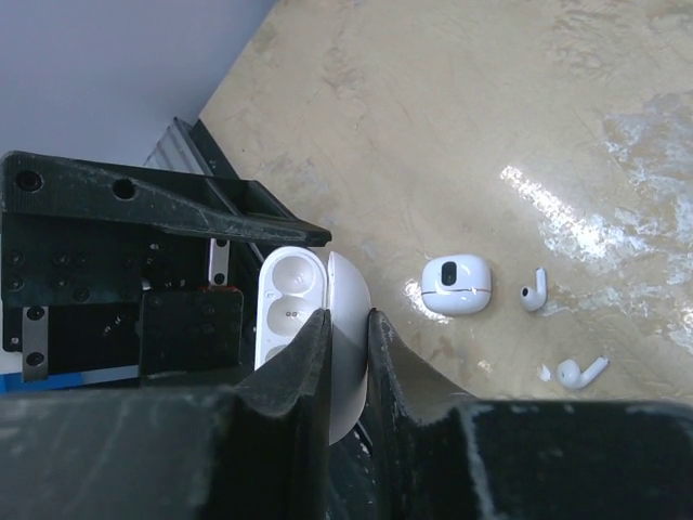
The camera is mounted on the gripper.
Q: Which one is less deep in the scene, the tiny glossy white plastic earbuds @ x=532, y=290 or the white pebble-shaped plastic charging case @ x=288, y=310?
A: Should be the white pebble-shaped plastic charging case.
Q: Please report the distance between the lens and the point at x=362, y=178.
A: Maybe 42.2 centimeters.
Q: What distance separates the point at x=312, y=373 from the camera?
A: I'd estimate 8.8 centimeters.
